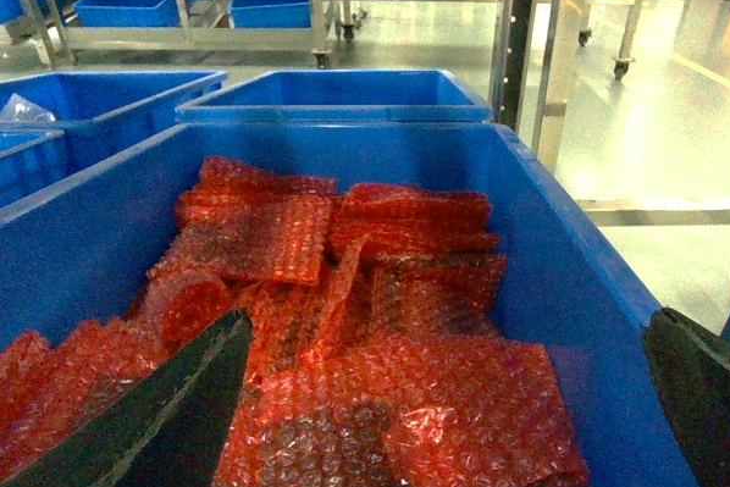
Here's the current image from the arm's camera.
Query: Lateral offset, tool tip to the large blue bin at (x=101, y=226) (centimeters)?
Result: Left: 23.3 cm.
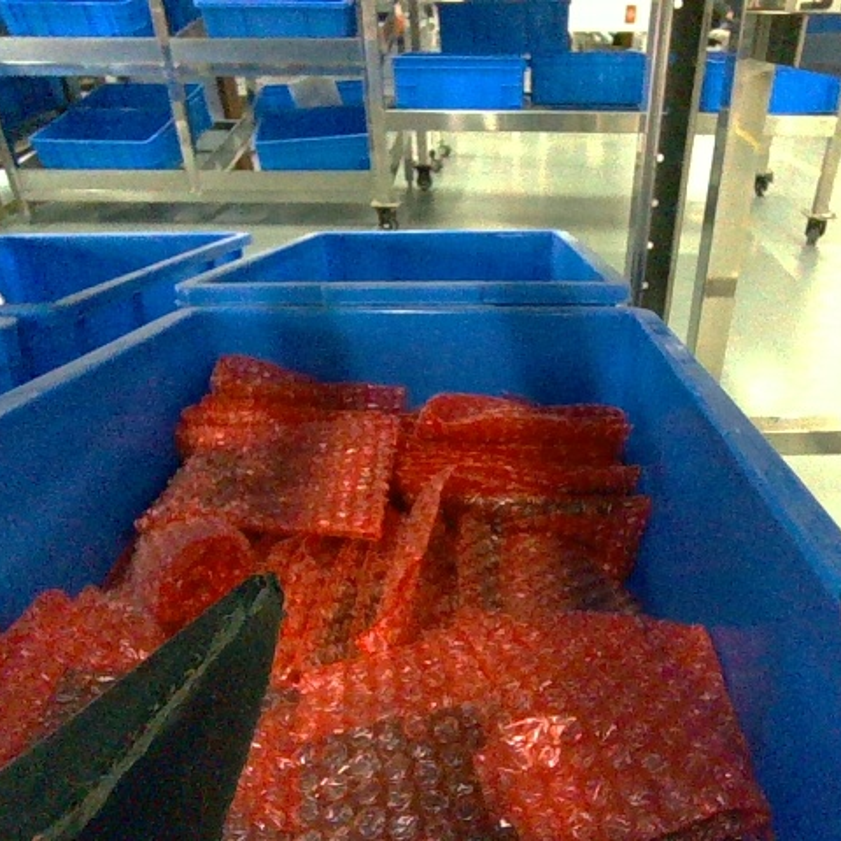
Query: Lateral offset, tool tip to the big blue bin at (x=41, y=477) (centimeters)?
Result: Left: 23.2 cm.
